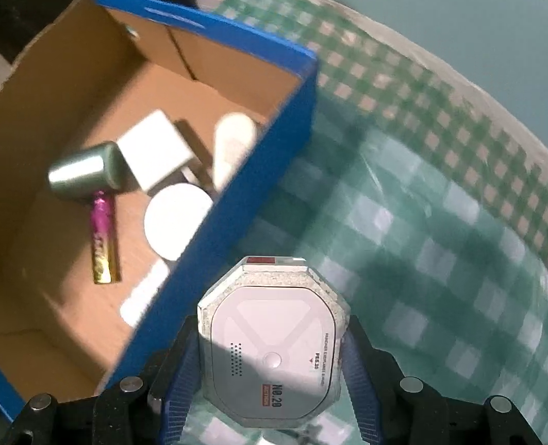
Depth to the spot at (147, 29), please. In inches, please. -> 8.7 in.
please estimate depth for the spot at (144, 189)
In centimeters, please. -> 23.6 cm.
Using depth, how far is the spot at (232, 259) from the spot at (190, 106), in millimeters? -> 148 mm.
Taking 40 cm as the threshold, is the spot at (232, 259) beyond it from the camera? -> No.
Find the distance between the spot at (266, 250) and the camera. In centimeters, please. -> 25.1 cm.
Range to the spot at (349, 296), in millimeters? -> 241 mm.
